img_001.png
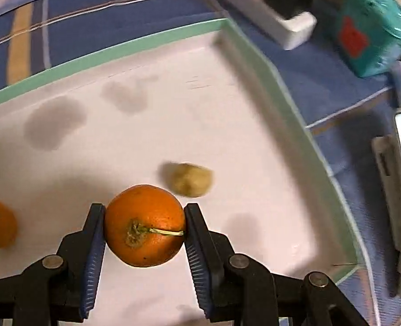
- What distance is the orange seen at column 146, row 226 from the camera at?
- 9.7 cm.
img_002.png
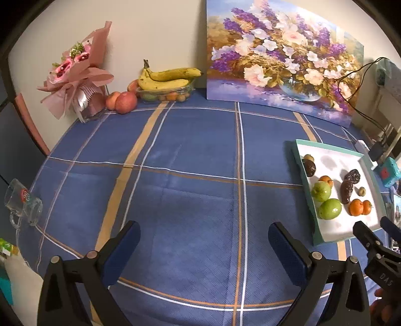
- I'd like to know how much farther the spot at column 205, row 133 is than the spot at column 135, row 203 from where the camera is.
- 9.6 cm.
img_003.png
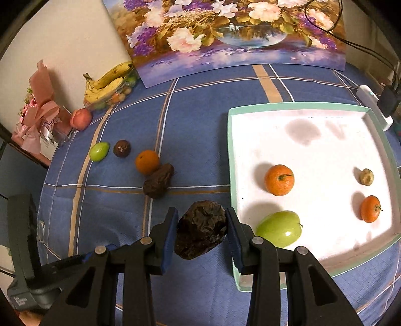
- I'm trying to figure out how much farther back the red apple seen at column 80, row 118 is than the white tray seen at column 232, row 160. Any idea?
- 19.7 cm.
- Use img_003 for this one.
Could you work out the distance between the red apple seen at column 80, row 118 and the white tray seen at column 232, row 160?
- 50.4 cm.
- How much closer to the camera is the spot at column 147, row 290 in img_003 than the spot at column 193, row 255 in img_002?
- 15.6 cm.
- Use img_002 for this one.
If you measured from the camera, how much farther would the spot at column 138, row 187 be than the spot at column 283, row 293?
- 11.2 cm.
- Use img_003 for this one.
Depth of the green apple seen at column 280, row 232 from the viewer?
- 12.2 cm.
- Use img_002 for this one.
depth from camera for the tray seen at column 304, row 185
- 24.7 cm.
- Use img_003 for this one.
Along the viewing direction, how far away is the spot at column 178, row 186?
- 21.5 cm.
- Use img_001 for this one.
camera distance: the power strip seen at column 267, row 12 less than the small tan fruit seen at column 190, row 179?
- No.
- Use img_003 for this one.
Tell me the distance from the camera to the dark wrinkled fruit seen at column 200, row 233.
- 9.9 cm.
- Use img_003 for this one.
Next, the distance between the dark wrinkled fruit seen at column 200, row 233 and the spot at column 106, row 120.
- 42.7 cm.
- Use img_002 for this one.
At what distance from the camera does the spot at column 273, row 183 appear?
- 26.7 cm.
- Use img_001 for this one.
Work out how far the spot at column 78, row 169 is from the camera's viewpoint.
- 19.1 cm.
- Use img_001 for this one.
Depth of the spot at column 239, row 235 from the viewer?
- 18.7 cm.
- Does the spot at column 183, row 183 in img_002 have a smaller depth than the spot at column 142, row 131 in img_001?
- No.
